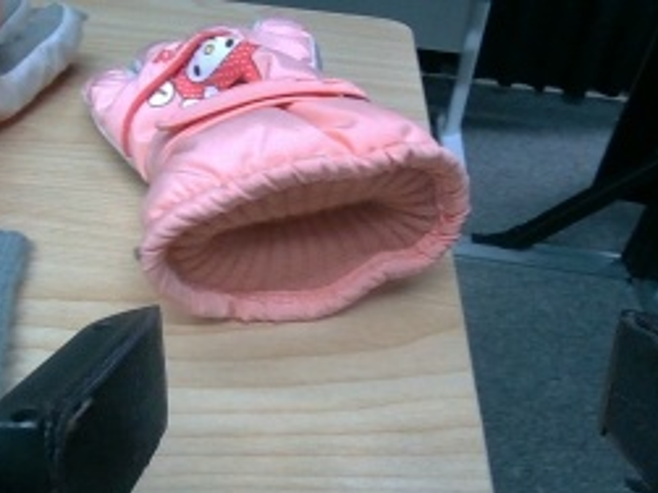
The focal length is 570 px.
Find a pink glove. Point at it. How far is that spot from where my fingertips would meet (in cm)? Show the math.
Where the fingertips would meet: pixel (371, 347), depth ≈ 11.2 cm
Pink glove: pixel (305, 200), depth ≈ 15.4 cm
Forward = object depth - fingertip depth = 15.4 - 11.2 = 4.2 cm
Right of the fingertips ≈ -1.5 cm
Down from the fingertips ≈ -3.7 cm
Distance = √(forward² + right² + down²) = √(4.2² + (-1.5)² + (-3.7)²) = 5.8 cm
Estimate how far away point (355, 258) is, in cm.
18.0
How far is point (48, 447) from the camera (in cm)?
6.2
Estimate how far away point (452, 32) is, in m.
1.41
